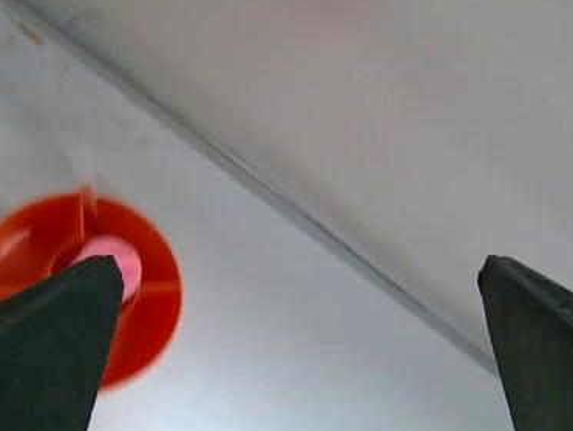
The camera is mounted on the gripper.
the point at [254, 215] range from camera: 66.5 centimetres
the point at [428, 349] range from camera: 73.5 centimetres
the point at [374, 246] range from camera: 72.0 centimetres
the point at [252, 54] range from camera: 56.9 centimetres
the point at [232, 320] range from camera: 60.6 centimetres
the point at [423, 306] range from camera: 75.8 centimetres
